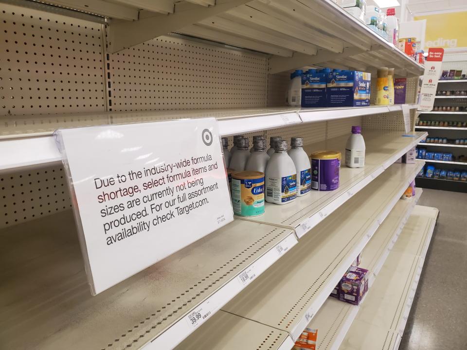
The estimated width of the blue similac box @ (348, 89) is 0.20m.
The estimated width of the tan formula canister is 0.11m.
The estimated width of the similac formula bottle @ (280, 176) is 0.12m.
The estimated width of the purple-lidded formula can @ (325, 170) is 0.11m.
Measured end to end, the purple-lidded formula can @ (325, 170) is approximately 0.16m.
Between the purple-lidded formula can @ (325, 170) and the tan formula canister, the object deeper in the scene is the purple-lidded formula can.
